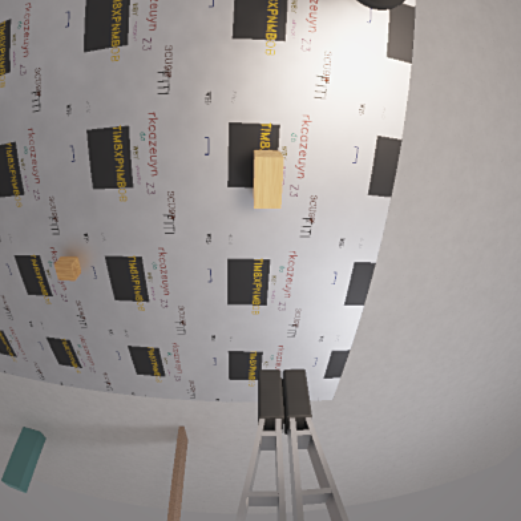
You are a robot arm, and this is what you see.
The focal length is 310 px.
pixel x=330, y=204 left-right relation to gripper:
Right.
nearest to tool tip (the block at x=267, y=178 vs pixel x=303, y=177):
The block at x=267, y=178.
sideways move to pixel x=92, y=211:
Left: 263 millimeters.
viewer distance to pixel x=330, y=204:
439 millimeters.
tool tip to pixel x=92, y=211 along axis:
327 millimeters.
